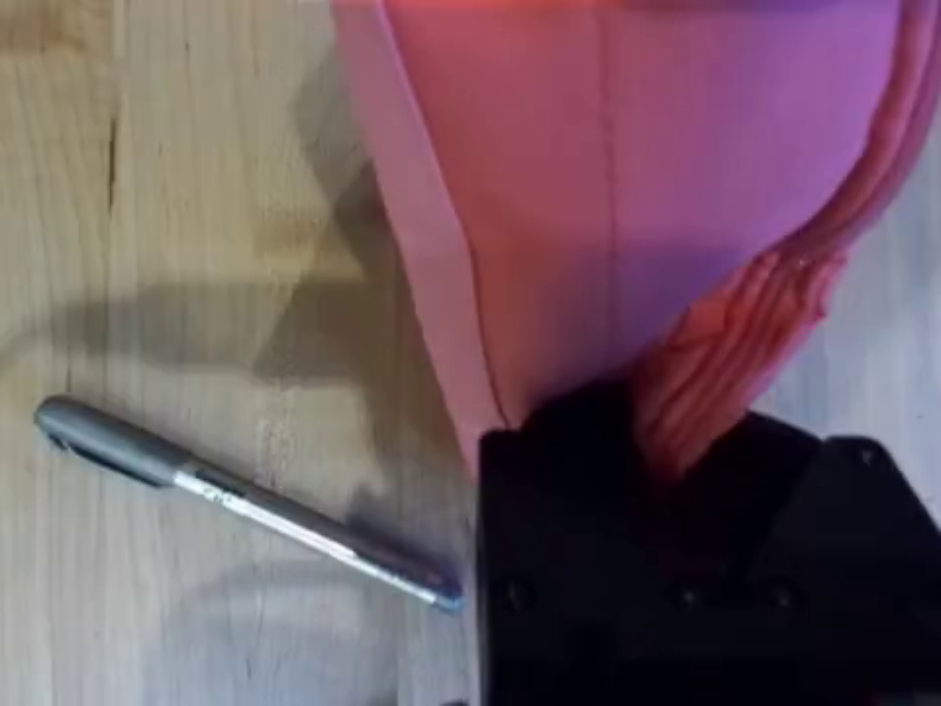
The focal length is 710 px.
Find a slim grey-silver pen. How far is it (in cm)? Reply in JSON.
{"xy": [246, 503], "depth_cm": 22.5}
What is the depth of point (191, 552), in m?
0.227
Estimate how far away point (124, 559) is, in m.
0.223
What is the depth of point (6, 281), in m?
0.222
